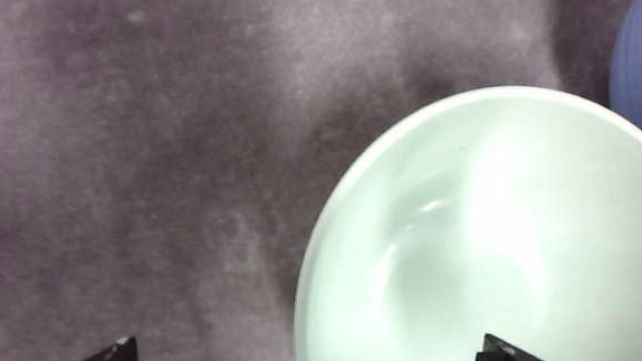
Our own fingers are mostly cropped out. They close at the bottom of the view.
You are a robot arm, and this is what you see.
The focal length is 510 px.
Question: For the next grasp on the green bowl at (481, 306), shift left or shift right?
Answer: right

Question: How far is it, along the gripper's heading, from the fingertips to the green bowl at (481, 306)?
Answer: 6.4 cm

